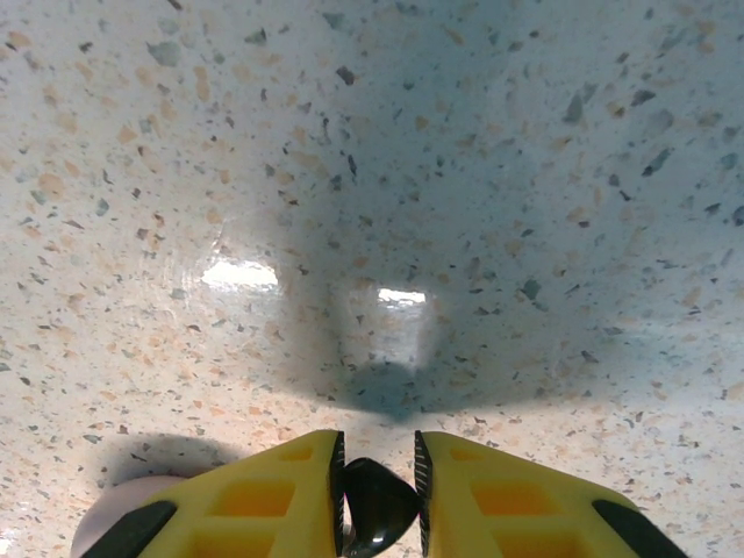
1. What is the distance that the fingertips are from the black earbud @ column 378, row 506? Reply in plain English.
The black earbud @ column 378, row 506 lies roughly 0.010m from the fingertips.
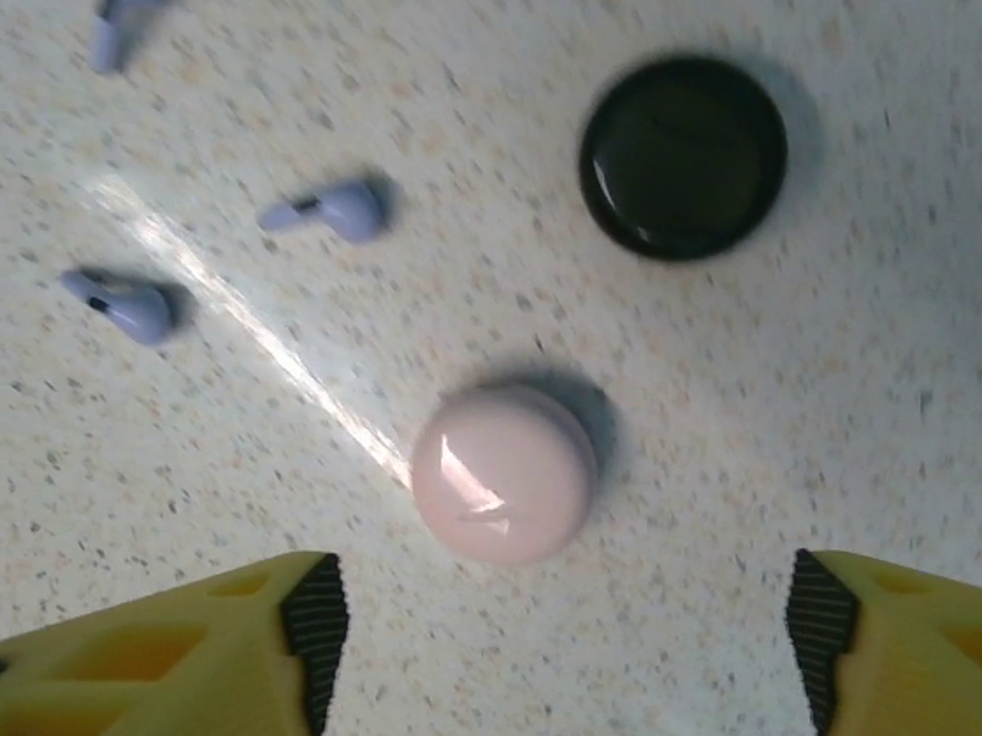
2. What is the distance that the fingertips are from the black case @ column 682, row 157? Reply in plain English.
The black case @ column 682, row 157 lies roughly 0.100m from the fingertips.
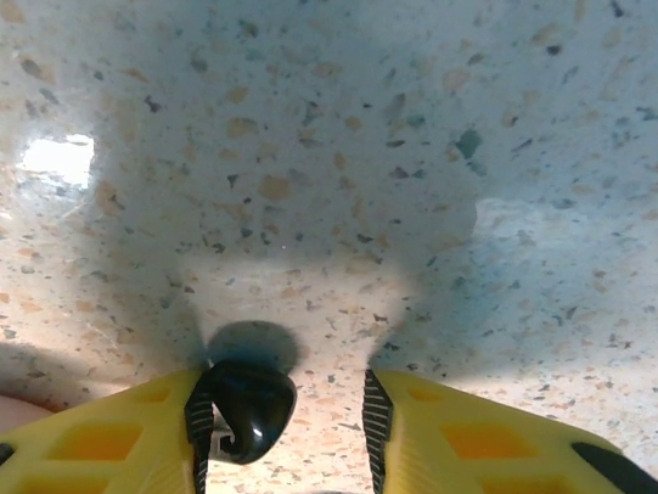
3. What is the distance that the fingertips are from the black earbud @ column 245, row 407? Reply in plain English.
The black earbud @ column 245, row 407 lies roughly 0.012m from the fingertips.
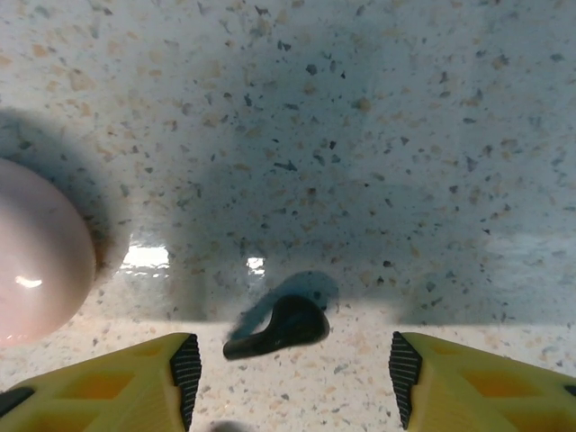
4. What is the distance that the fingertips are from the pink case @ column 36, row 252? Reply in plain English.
The pink case @ column 36, row 252 lies roughly 0.065m from the fingertips.
